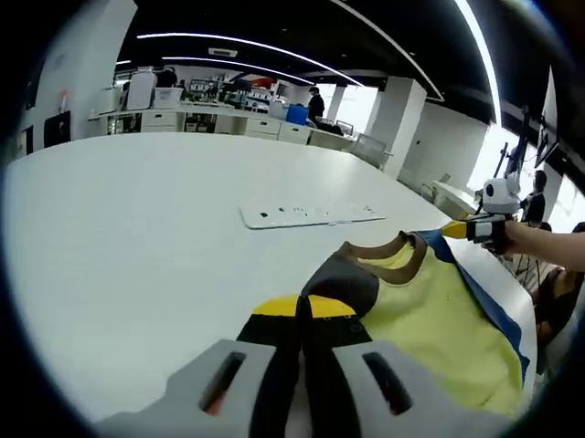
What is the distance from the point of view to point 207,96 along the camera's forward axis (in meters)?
4.07

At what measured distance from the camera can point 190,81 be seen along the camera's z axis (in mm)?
4006

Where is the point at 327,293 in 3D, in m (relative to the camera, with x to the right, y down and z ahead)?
(0.018, 0.055, 0.123)

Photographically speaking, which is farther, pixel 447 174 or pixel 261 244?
pixel 447 174

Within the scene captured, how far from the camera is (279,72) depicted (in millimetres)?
4970

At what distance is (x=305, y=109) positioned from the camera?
2.15 metres

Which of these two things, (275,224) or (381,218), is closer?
(275,224)

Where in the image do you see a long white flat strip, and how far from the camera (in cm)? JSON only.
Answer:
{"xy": [307, 215], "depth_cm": 29.3}

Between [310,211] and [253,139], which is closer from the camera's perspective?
[310,211]

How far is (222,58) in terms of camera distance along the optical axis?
12.755 ft

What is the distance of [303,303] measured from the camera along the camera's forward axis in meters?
0.11

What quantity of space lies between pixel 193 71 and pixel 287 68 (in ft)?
9.83

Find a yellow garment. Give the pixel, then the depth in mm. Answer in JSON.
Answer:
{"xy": [430, 319], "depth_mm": 149}

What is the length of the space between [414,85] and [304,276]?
4611 mm

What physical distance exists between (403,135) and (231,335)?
4510mm

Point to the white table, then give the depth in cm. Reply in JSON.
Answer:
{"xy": [138, 228], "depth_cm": 16.1}

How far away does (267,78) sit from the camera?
5.07 meters

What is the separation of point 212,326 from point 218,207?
0.17 metres

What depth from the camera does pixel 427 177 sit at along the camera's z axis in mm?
3937

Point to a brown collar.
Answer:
(388, 251)

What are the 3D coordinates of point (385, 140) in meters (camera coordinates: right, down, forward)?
(1.820, -1.589, 3.723)
